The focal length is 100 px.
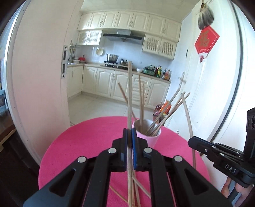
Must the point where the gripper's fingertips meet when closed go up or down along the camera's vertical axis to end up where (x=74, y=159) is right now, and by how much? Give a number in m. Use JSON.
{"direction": "down", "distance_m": 0.107}

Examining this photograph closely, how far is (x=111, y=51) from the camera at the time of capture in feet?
7.41

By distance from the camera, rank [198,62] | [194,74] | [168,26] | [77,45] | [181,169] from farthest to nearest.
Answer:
[77,45] → [168,26] → [194,74] → [198,62] → [181,169]

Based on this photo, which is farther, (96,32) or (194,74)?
(96,32)

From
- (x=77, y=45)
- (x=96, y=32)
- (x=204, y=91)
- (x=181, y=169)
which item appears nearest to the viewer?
(x=181, y=169)

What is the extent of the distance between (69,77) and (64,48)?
172.0 centimetres

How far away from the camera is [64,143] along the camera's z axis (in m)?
0.24

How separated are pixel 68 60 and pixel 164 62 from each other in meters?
2.48

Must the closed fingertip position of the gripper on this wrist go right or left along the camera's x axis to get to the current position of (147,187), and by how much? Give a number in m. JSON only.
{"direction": "right", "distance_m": 0.048}

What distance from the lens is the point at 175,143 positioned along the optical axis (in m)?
0.34

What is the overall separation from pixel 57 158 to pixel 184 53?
6.190ft

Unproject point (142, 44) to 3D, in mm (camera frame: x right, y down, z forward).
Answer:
(341, -1450, 1970)

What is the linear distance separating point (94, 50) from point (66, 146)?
2.77 m

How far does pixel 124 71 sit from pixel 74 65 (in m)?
1.09

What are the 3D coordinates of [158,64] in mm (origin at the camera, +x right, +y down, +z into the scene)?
(752, -1028, 2192)

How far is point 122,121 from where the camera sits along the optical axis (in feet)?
1.38

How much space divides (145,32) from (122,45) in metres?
0.69

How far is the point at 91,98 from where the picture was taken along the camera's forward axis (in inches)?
87.34

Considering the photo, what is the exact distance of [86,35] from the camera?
1.94 m

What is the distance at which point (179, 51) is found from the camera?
5.034ft

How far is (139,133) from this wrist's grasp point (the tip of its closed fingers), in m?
0.09

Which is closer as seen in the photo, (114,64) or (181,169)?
(181,169)

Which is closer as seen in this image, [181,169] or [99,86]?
[181,169]

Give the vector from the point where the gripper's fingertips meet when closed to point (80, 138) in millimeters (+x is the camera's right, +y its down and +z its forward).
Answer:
(-155, 71, 147)

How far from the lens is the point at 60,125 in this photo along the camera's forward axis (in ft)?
1.21

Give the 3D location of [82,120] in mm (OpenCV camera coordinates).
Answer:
(-737, 224, 1456)

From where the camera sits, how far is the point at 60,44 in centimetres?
23.9
